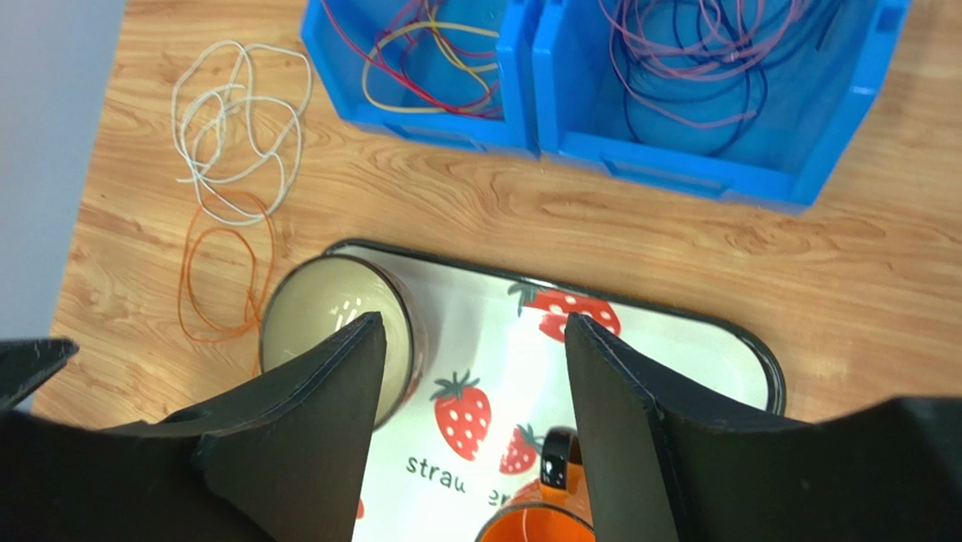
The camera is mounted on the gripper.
the strawberry-print tray seen at (452,457) camera range:
0.365 m
the blue bin seen at (769,172) lateral offset from jaws:
0.156 m right
depth of the blue bin seen at (769,172):
0.255 m
the strawberry-print tray seen at (452,457) sideways distance from gripper:
0.017 m left
